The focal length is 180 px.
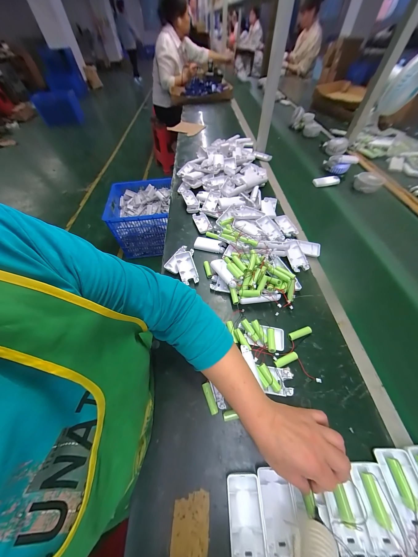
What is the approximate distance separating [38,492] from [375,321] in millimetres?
654

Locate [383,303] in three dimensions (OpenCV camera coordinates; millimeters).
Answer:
(448, 63, 455)

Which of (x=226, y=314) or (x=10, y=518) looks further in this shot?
(x=226, y=314)

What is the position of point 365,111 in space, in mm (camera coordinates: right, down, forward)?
(648, -691, 735)

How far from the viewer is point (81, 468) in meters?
0.176

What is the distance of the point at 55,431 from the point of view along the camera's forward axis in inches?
6.53

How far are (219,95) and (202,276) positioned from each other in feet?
5.716

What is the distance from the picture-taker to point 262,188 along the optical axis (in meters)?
0.702

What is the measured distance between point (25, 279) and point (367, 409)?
51.0 cm

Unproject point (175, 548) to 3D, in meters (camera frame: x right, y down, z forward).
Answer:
(-0.045, 0.359, 0.237)

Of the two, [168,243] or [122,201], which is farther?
[122,201]

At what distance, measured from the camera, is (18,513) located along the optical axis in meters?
0.144

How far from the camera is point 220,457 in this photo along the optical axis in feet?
0.934

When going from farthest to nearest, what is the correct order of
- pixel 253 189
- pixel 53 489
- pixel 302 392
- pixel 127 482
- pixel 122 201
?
pixel 122 201 > pixel 253 189 > pixel 302 392 > pixel 127 482 > pixel 53 489

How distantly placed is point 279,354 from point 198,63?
291.6 cm

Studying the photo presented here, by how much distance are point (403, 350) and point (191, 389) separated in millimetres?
506

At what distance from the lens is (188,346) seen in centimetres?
28.8

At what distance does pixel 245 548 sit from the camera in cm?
23.5

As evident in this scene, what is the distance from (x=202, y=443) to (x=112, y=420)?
0.180 m

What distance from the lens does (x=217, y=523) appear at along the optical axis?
251mm

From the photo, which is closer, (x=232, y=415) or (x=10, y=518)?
(x=10, y=518)

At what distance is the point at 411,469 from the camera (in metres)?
0.259

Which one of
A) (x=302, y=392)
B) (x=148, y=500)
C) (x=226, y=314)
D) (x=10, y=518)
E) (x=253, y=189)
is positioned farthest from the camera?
(x=253, y=189)
